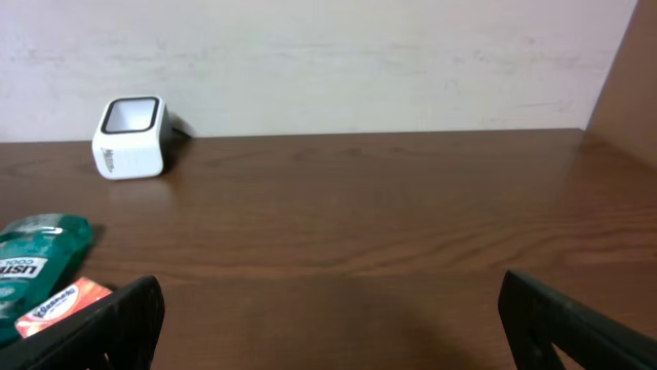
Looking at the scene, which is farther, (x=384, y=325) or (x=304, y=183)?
(x=304, y=183)

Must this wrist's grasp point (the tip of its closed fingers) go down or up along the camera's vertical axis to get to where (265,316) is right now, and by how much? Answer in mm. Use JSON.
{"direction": "down", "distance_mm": 77}

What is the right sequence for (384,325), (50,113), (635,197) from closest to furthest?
1. (384,325)
2. (635,197)
3. (50,113)

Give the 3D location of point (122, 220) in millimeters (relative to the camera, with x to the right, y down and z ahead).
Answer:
(-239, 43, 390)

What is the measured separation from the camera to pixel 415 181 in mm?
468

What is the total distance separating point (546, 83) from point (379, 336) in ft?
1.842

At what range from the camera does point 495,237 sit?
0.366 meters

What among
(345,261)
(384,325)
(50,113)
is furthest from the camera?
(50,113)

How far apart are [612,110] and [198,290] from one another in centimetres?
71.0

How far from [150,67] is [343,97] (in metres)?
0.317

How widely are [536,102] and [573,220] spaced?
30.0 centimetres

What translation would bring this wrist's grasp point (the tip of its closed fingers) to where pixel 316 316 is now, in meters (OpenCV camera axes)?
(-0.007, 0.076, 0.185)

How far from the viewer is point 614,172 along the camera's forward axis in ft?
1.611

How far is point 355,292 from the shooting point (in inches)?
11.87

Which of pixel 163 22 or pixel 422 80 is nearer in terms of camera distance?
pixel 163 22

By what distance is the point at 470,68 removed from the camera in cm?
56.4

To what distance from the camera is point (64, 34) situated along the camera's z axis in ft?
1.636

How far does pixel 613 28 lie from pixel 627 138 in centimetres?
18.2

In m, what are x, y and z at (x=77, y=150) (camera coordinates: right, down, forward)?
(-0.417, -0.056, 0.554)

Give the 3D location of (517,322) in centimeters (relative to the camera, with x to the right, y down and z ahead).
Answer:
(5.0, 3.6, 8.7)

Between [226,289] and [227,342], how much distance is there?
55 millimetres

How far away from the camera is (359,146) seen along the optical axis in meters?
0.569

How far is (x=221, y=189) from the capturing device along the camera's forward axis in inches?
17.73

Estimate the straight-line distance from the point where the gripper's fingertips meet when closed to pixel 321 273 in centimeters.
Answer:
23.2

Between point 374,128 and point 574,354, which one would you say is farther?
point 374,128

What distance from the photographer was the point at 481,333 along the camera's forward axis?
26.6 cm

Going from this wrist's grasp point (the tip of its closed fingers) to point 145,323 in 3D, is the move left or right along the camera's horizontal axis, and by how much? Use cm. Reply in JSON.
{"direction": "left", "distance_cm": 4.5}
